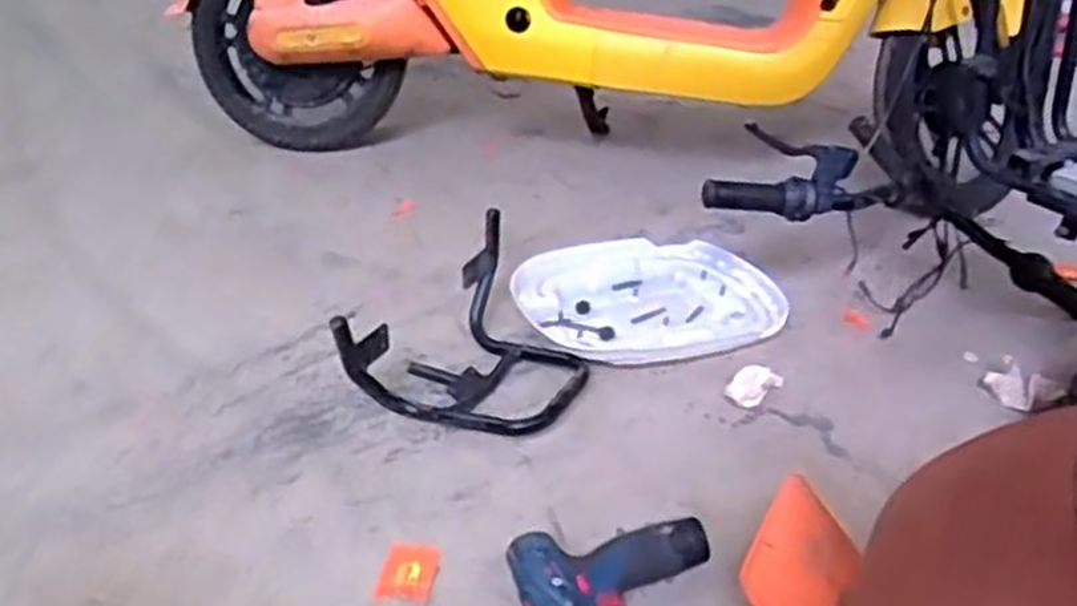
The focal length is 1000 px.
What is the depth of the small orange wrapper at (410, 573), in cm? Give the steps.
Edges: (373, 598), (440, 550)
Actual span: about 7.8 cm
Span in the image = sqrt((440 - 373)^2 + (598 - 550)^2) = 82 px
Depth = focal length * actual span / span in the image = 1000 * 7.8 / 82 = 95.1 cm
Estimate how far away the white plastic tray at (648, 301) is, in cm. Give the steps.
Edges: (522, 315), (778, 287)
Actual span: about 34.9 cm
Span in the image = sqrt((778 - 522)^2 + (315 - 287)^2) = 258 px
Depth = focal length * actual span / span in the image = 1000 * 34.9 / 258 = 135.3 cm
